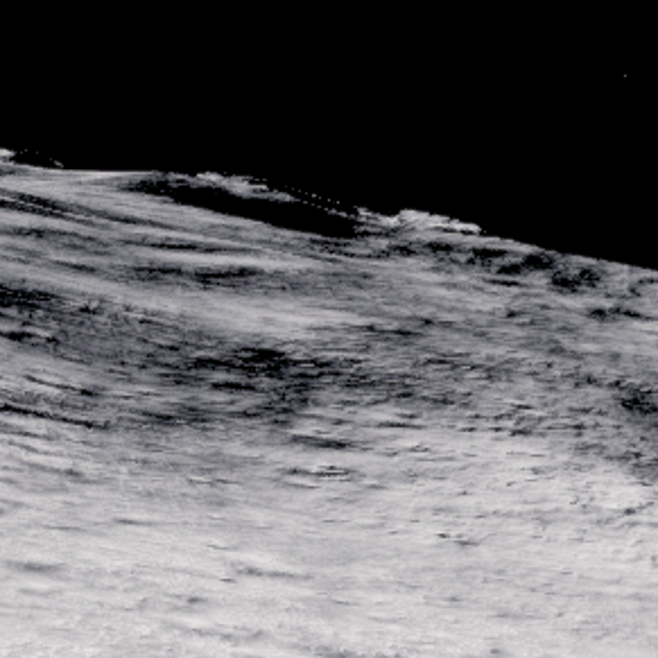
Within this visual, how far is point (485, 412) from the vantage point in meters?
37.3

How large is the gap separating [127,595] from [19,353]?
19947 mm

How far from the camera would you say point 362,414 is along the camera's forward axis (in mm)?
32129

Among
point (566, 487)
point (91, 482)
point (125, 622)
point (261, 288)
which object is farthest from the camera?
point (261, 288)

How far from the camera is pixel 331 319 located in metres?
58.2

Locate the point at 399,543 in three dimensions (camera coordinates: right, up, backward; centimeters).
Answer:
(156, -507, -1675)

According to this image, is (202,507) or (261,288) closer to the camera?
(202,507)

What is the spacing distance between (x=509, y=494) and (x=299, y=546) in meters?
11.7

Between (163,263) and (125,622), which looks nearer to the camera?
(125,622)

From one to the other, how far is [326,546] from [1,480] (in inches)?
272

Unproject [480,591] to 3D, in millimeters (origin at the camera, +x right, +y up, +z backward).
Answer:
(2891, -5193, -14182)

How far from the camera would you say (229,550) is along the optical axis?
509 inches

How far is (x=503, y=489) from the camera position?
24752 mm

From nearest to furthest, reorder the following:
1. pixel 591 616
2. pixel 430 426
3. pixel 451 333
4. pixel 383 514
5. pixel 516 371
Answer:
pixel 591 616 → pixel 383 514 → pixel 430 426 → pixel 516 371 → pixel 451 333

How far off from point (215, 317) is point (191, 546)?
1377 inches

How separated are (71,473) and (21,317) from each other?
739 inches

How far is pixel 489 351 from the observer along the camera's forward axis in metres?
57.2

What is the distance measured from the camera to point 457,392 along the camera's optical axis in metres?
40.7

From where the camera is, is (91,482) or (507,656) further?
(91,482)

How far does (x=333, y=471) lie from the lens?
75.5 feet

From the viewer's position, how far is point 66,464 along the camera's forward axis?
16.2 metres

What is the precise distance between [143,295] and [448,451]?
89.3 ft

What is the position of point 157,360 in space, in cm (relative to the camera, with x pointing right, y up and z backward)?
(-795, -156, -3233)
